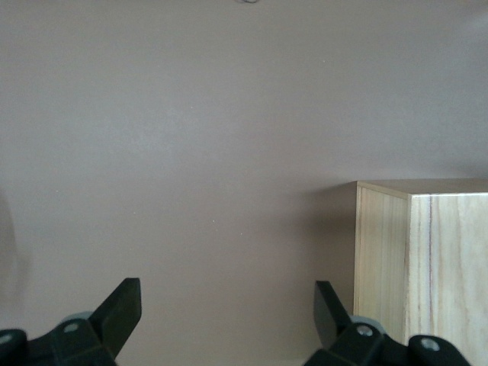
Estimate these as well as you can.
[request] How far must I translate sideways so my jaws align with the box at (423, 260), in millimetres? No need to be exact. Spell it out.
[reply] Right by two hundred seventy millimetres.
